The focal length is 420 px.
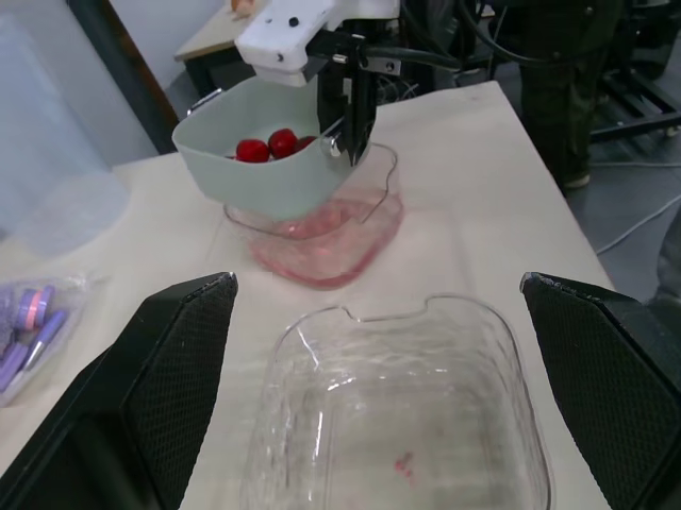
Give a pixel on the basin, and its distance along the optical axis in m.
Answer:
(318,256), 0.361 m

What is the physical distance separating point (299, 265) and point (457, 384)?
169 mm

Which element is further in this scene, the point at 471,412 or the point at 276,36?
the point at 471,412

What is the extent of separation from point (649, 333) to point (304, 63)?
0.704 ft

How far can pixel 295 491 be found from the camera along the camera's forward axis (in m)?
0.27

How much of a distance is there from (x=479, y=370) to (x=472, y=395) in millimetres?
21

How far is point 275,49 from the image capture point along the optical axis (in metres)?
0.22

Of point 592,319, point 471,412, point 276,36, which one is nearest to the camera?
point 592,319

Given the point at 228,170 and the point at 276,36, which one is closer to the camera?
the point at 276,36

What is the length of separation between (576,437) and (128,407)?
7.7cm

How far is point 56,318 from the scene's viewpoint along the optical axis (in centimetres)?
45.2

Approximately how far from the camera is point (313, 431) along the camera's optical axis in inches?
11.83

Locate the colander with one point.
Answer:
[267, 170]

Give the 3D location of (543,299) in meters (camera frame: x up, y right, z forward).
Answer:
(-0.010, 0.044, 0.092)

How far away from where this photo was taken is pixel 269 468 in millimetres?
269

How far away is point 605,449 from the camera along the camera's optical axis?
69 mm

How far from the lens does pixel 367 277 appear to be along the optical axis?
0.40 m

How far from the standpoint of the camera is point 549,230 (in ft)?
1.30

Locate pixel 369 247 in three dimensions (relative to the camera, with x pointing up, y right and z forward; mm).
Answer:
(7, 25, 389)
